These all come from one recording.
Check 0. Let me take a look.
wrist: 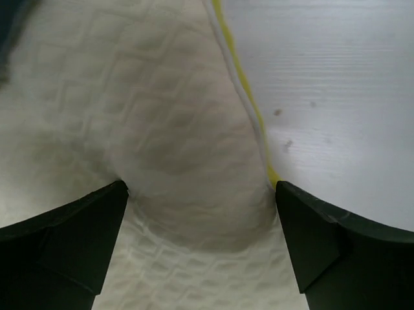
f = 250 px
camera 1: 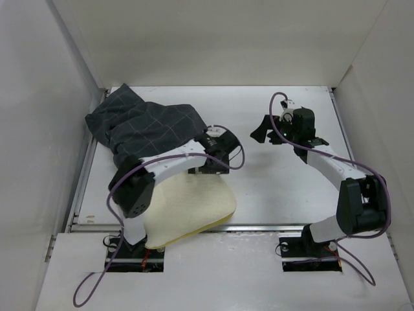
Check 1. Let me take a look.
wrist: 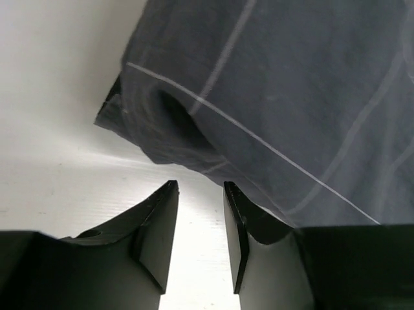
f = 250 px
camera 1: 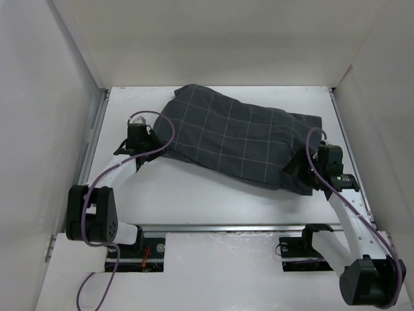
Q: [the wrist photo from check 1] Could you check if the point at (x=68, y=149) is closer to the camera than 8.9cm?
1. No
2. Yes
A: 1. No
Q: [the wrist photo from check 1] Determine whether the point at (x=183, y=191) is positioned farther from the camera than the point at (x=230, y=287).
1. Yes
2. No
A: 2. No
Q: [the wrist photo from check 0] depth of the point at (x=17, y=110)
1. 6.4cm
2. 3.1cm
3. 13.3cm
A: 3. 13.3cm
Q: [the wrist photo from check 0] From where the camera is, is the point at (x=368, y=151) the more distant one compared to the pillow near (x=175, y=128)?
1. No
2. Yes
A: 2. Yes
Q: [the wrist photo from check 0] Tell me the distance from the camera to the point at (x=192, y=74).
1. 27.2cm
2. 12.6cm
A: 2. 12.6cm
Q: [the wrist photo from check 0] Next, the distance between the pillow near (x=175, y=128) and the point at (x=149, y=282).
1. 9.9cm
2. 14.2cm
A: 1. 9.9cm
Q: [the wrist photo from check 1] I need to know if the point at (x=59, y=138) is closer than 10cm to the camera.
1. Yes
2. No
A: 2. No
